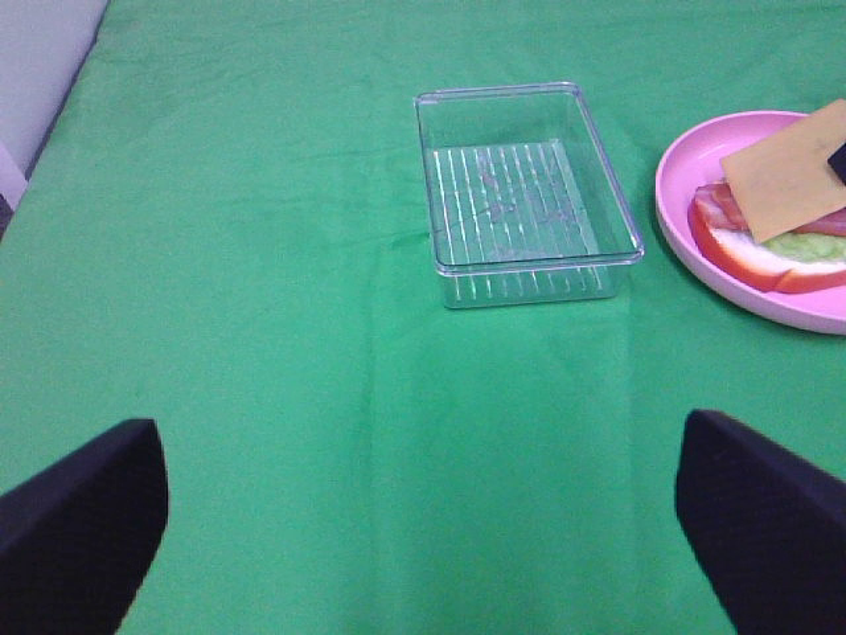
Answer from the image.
What's the horizontal offset of the cheese from the tool tip in this view? Answer: right by 26.2 centimetres
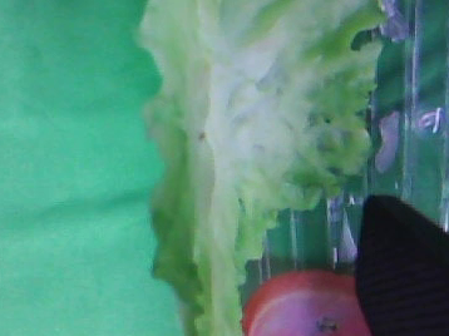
What's the horizontal offset of the lettuce from the tool tip in this view? Answer: right by 2.5 centimetres
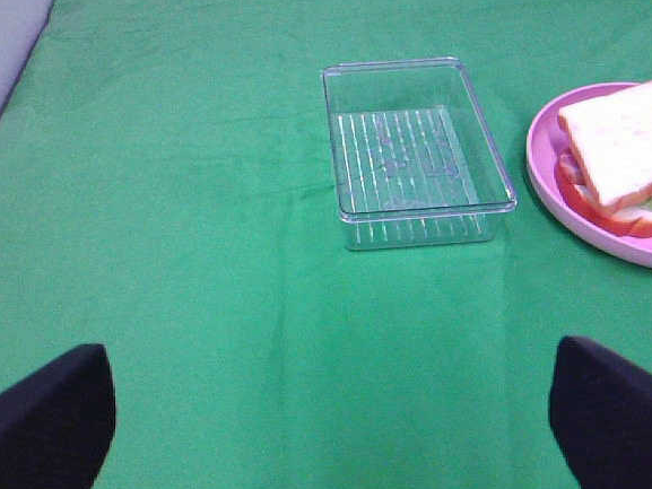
What's the horizontal offset of the bread slice at <631, 136> from the tool tip in this view? Answer: right by 25.3 centimetres
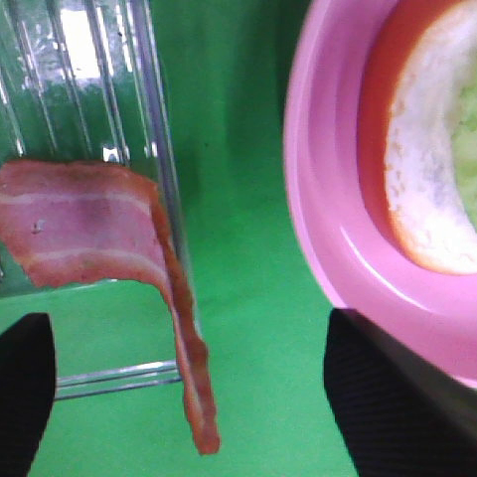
What's the horizontal offset of the plate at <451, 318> from the tool tip in this view? Answer: right by 10.2 centimetres
